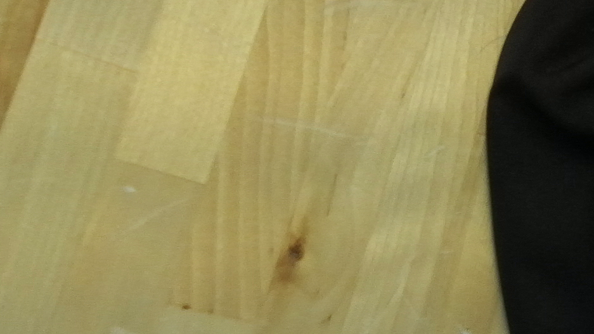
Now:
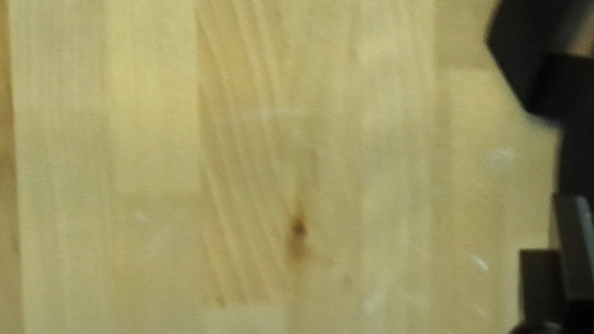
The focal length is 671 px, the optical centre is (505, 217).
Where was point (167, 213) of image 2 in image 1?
[162, 195]
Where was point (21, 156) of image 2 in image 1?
[25, 88]
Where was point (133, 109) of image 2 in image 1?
[165, 79]
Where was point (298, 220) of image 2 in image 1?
[298, 241]
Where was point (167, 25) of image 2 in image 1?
[230, 9]
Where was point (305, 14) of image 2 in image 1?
[369, 44]
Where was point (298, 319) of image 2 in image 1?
out of view
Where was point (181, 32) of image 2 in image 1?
[242, 20]
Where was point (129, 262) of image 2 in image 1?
[101, 235]
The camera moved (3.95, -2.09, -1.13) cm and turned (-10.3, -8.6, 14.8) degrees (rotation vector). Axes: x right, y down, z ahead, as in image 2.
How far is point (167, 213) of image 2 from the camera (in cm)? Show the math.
Same point in image 1: (162, 195)
Lens distortion: small
With the camera's turn undone = (162, 195) rotated by (10.3, 8.6, -14.8) degrees = (268, 151)
Shift in x = 268 − 167 = 101 px
Pixels from centre = 268 − 505 = -237 px
Depth = (focal length × move right − pixels from centre × move ahead) / shift = (671 × 3.95 − (-237) × (-1.13)) / 101 = (2650.45 − 267.81) / 101 = 2382.64 / 101 = 23.6 cm
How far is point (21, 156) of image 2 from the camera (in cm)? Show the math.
Same point in image 1: (25, 88)
Lens distortion: small
With the camera's turn undone = (25, 88) rotated by (10.3, 8.6, -14.8) degrees = (120, 87)
Shift in x = 120 − 21 = 99 px
Pixels from centre = 120 − 505 = -385 px
Depth = (focal length × move right − pixels from centre × move ahead) / shift = (671 × 3.95 − (-385) × (-1.13)) / 99 = (2650.45 − 435.05) / 99 = 2215.4 / 99 = 22.4 cm
